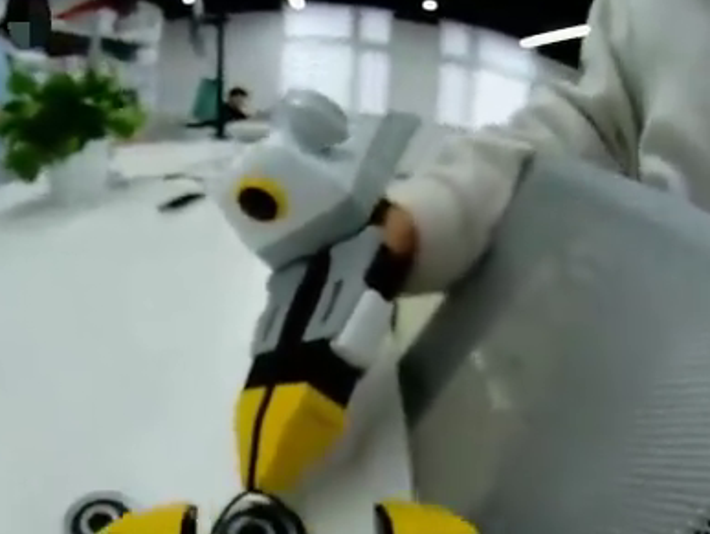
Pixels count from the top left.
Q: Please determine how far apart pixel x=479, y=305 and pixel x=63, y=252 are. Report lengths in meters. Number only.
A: 0.498
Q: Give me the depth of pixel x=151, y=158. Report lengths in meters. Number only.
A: 1.151
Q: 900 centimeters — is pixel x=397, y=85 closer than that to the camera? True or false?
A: true
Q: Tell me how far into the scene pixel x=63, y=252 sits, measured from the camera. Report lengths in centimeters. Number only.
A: 41.6
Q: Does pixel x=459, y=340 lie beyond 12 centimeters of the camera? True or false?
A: true
